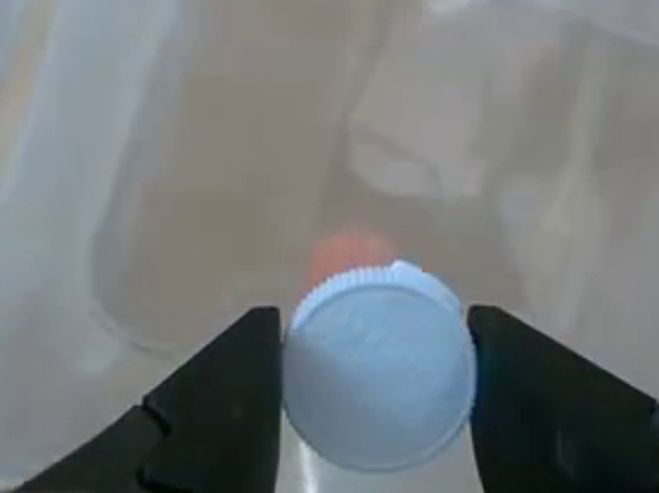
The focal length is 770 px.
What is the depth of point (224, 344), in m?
0.090
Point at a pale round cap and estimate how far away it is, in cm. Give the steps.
Position in the image: (380, 356)
Endpoints: (380, 269), (380, 470)
Apparent size = 470 − 269 = 201 px
Actual size ≈ 2.6 cm
Distance from the camera = focal length × actual size / apparent size = 770 × 2.6 / 201 = 10.0 cm
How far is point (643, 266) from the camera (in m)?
0.203
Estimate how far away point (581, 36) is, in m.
0.198
